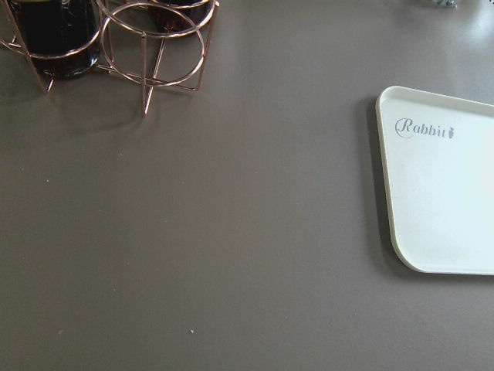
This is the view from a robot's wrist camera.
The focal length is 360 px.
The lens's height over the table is 32.4 cm.
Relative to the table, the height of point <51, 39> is 6.1 cm.
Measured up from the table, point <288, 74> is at 0.0 cm.
